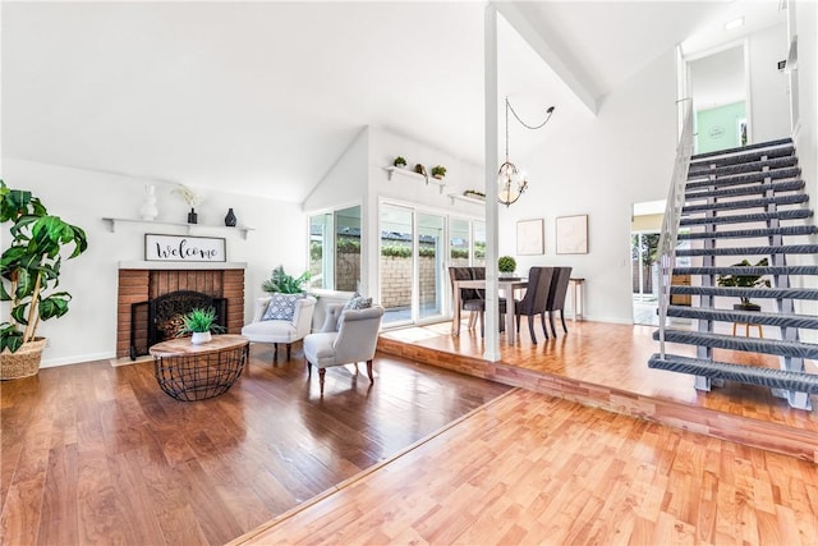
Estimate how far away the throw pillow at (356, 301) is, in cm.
361.3
